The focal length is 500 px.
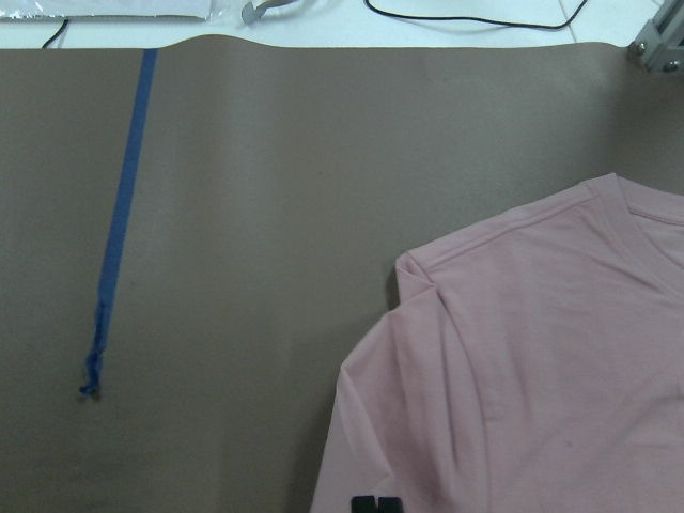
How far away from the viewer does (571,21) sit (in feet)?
1.861

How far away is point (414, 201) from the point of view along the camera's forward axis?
31.5 cm

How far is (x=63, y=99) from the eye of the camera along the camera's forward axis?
338 mm

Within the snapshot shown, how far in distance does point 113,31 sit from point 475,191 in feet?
1.394

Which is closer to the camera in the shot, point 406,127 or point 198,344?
point 198,344

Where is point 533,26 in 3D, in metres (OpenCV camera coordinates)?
(0.215, -0.263, 0.559)

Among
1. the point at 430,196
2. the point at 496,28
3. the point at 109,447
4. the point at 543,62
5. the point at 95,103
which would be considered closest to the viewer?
the point at 109,447

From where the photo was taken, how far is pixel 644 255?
0.304 metres

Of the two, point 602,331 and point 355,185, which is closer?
point 602,331

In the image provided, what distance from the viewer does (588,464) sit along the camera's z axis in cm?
24.8

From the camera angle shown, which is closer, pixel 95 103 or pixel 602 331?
pixel 602 331

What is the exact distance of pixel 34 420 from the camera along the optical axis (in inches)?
9.67

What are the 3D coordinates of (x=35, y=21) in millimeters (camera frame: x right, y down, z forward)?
(-320, -248, 515)

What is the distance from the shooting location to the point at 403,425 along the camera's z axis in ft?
0.831

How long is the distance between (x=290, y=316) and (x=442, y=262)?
95mm

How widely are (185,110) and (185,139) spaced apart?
0.99 inches

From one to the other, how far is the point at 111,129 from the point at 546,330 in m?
0.299

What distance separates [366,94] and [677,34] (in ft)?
0.722

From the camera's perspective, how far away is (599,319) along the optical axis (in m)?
0.285

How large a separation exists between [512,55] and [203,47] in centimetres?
23.2

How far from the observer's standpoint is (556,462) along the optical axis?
248 millimetres

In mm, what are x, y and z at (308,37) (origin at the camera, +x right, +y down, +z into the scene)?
(-36, -235, 528)

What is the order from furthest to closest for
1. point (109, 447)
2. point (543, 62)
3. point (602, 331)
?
point (543, 62) → point (602, 331) → point (109, 447)
